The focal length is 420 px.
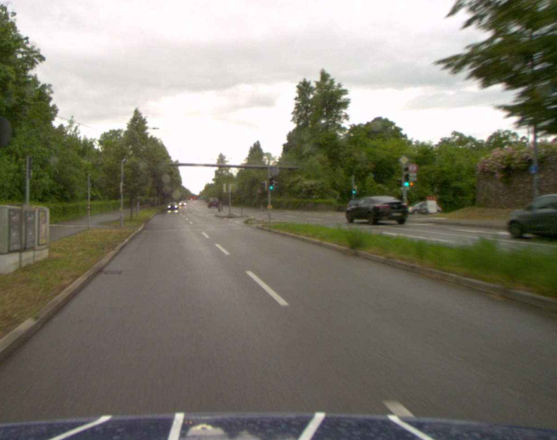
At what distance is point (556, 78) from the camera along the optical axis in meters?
5.92

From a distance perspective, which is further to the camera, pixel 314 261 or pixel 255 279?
pixel 314 261

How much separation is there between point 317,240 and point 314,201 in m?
36.5

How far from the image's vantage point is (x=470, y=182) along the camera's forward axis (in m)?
54.3

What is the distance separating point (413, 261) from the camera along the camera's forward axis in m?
10.9

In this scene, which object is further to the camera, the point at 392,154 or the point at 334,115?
the point at 334,115

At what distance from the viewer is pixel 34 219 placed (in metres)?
8.96

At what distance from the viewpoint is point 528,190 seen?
27772 mm

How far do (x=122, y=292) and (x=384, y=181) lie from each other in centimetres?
5604

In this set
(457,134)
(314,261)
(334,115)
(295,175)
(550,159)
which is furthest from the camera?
(457,134)

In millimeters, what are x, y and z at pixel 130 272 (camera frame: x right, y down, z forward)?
(-3671, 1290, 9617)

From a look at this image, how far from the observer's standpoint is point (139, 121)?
32.5 metres

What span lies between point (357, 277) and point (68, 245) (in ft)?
31.7

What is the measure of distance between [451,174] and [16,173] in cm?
4672

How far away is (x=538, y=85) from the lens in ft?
20.5

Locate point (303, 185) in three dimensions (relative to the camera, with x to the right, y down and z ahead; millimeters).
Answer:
(2286, -4260, 53025)

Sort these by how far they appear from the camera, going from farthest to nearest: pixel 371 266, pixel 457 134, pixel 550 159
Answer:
pixel 457 134 > pixel 550 159 > pixel 371 266

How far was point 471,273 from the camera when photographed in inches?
348

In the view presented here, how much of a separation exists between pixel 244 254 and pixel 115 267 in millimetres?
4305

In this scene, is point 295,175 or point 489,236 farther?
point 295,175

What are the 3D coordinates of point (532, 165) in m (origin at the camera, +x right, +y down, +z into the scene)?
(13.61, -3.12, 27.48)

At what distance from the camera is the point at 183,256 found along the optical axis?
1258 cm

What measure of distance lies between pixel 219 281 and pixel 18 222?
460 centimetres
